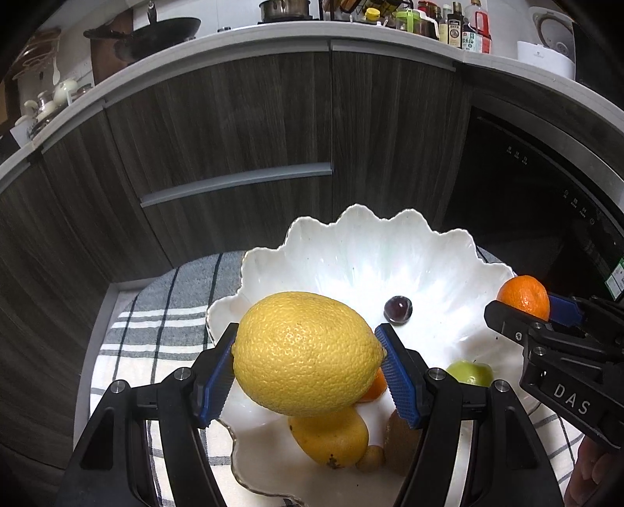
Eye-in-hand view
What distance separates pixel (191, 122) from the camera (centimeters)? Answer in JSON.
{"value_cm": 46.3}
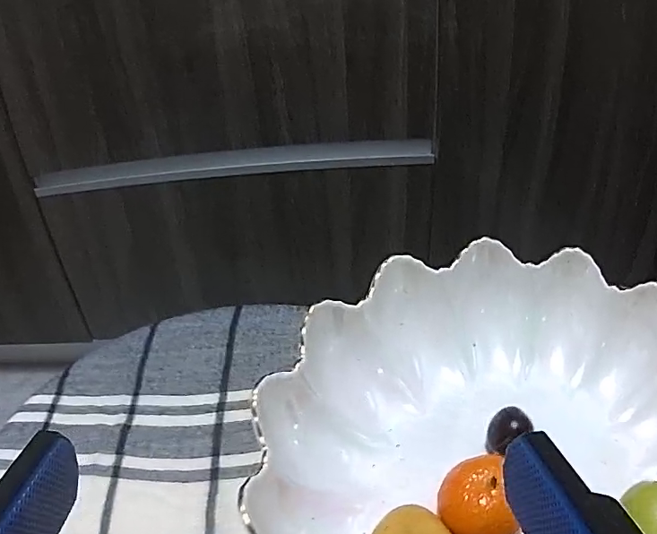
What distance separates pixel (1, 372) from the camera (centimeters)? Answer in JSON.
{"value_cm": 99.6}
